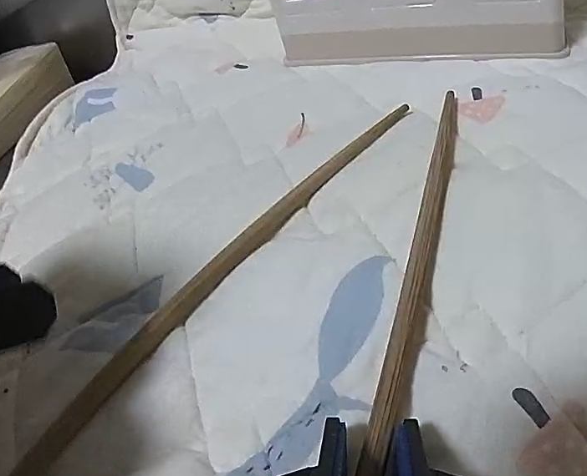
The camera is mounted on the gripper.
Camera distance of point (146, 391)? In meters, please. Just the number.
0.160
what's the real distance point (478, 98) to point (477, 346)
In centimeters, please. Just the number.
15.6
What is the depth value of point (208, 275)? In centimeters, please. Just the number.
19.1
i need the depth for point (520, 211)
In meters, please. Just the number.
0.173
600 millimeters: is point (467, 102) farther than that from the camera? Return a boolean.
False
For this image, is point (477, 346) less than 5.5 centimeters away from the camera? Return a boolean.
False
